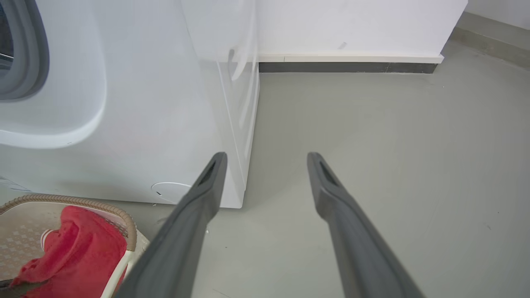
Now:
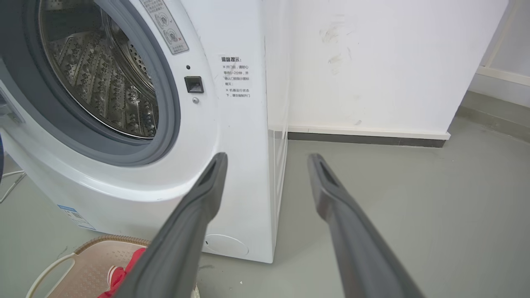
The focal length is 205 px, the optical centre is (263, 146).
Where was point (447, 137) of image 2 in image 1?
[440, 60]
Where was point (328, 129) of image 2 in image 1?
[307, 56]
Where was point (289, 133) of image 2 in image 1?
[260, 64]
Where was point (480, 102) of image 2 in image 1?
[475, 23]
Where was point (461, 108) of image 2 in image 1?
[456, 30]
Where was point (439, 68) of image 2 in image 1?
out of view
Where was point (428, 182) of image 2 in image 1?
[416, 111]
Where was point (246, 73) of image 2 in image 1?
out of view
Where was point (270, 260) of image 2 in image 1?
[238, 206]
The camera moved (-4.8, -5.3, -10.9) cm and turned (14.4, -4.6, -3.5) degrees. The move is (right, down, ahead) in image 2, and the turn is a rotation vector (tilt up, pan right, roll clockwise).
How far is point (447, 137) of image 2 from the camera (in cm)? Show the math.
In image 1: (440, 60)
Lens distortion: too large to triangulate
Estimated depth: about 82.2 cm
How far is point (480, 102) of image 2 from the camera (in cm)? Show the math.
In image 1: (475, 23)
Lens distortion: too large to triangulate
Estimated depth: about 105.2 cm
